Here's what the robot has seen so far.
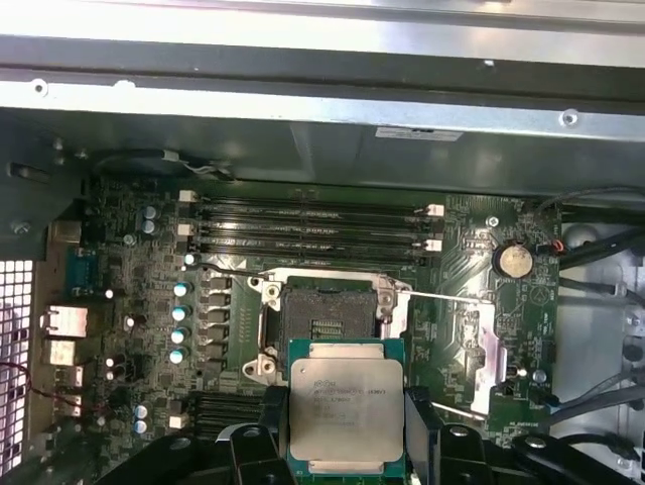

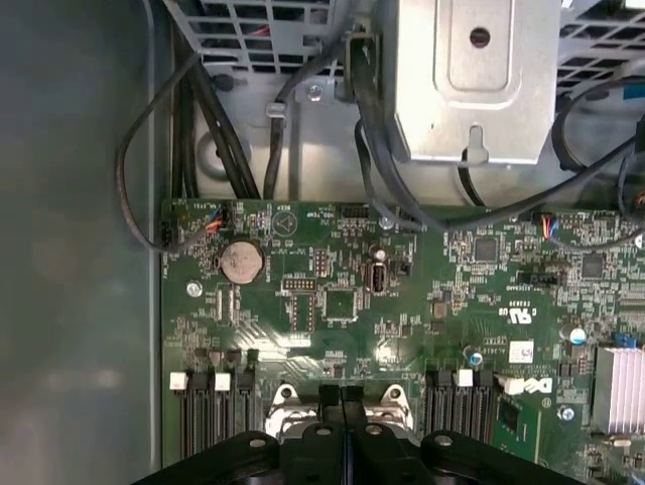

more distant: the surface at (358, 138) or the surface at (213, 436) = surface at (213, 436)
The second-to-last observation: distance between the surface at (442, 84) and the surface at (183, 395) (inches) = 9.2
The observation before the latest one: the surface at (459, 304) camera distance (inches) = 9.8
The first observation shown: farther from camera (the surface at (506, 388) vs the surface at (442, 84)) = surface at (506, 388)
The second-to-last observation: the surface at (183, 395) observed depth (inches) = 9.9
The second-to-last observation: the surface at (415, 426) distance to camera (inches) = 5.2
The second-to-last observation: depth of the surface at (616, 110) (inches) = 4.0
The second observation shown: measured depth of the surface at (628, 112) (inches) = 8.5
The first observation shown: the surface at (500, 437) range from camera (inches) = 9.8
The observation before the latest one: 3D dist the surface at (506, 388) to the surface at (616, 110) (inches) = 7.5
